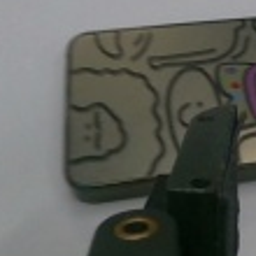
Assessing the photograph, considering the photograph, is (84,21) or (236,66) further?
(84,21)

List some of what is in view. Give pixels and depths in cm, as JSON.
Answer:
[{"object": "doodle-covered card", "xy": [250, 103], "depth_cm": 19.1}]

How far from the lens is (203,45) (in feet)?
0.700

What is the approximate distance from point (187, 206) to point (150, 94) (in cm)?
12.7

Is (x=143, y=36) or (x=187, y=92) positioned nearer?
(x=187, y=92)

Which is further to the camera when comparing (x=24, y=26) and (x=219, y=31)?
(x=24, y=26)

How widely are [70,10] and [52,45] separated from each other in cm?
2.4

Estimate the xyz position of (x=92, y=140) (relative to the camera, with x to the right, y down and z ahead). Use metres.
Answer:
(-0.012, 0.005, 0.191)

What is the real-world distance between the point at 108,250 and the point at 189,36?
0.160 m

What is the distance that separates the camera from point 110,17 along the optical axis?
0.808ft

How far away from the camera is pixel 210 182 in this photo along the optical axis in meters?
0.077

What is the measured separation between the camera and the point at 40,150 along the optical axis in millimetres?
204

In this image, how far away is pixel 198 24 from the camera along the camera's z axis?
22.1 centimetres

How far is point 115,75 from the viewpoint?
0.685ft

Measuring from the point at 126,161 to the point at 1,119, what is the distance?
59 millimetres

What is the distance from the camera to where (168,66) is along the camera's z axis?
208 millimetres

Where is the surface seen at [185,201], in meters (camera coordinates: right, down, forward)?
(0.009, 0.011, 0.076)

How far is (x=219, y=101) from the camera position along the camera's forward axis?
0.194 metres
